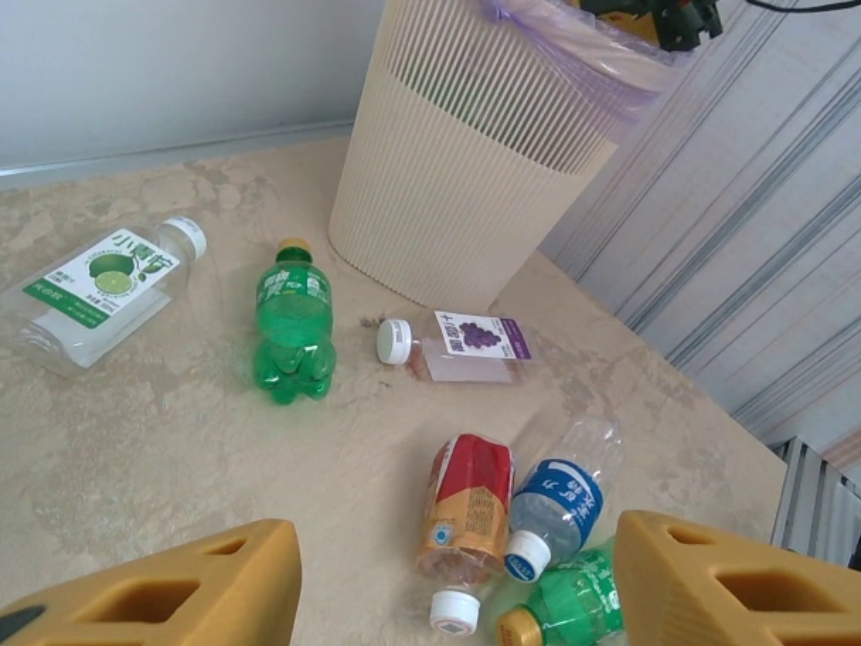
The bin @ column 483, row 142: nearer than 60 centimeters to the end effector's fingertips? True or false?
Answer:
true
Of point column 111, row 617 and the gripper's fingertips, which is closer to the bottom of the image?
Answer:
point column 111, row 617
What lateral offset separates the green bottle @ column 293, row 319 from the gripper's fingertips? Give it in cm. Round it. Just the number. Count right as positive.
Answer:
-12
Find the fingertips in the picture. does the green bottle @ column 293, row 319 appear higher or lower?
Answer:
higher
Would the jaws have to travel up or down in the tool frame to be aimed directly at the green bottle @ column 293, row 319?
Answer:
down
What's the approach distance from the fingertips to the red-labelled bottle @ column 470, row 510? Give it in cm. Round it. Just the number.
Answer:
21
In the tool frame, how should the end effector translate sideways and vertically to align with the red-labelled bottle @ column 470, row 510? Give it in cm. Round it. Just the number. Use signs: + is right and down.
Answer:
[1, 20]
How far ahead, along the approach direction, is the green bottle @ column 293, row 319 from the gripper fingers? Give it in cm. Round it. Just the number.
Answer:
31
